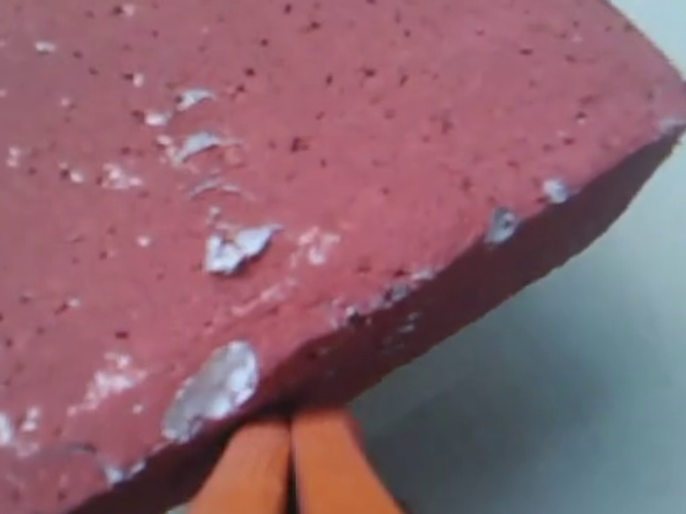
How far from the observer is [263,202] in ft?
0.372

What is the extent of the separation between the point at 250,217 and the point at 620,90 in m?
0.055

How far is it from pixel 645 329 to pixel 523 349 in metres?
0.030

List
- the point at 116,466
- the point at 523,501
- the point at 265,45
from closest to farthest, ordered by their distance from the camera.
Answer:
1. the point at 116,466
2. the point at 265,45
3. the point at 523,501

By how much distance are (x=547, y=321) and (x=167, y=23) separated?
0.127m

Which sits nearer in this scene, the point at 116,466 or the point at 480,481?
the point at 116,466

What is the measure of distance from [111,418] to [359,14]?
0.225 feet

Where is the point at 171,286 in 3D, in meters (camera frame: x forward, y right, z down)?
(0.110, -0.023, 0.004)

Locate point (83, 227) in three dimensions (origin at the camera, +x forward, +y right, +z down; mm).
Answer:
(114, -37, -4)

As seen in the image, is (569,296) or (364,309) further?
(569,296)

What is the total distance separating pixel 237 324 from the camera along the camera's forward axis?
107 millimetres

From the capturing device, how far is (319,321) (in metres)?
0.107

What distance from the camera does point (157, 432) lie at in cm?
10.3

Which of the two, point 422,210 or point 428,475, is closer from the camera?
point 422,210

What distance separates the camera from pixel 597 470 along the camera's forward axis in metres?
0.201

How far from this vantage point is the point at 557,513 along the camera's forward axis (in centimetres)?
19.9

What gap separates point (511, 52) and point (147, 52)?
0.178 feet

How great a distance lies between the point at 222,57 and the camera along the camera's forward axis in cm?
12.2

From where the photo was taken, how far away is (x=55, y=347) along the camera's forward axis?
0.107m

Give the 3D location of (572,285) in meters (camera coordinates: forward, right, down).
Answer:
(0.211, 0.058, 0.007)

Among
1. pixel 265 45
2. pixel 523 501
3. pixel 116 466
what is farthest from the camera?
pixel 523 501

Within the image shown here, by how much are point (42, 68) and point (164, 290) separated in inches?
1.66

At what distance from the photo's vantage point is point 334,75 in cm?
12.0
